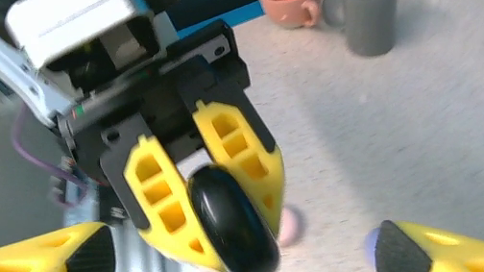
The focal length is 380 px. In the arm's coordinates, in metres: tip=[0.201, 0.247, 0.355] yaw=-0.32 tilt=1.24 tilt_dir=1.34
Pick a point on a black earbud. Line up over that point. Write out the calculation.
Black earbud: at (239, 234)
Where the gripper would land: below the picture
Gap right in the picture ≈ -0.010 m
Gap up in the picture ≈ 0.017 m
Picture right, in the arm's axes = (cos(yaw), sin(yaw)) = (cos(-0.32), sin(-0.32)) = (0.949, -0.315)
Picture up, in the arm's axes = (-sin(yaw), cos(yaw)) = (0.315, 0.949)
Move = gap right × picture right + gap up × picture up = -0.010 × (0.949, -0.315) + 0.017 × (0.315, 0.949) = (-0.004, 0.019) m
Goal = tip + move = (0.201, 0.247) + (-0.004, 0.019) = (0.197, 0.266) m
Length of the move = √((-0.004)² + 0.019²) = 0.019 m
Lined up already (within 0.02 m)? 0.019 < 0.02, so yes
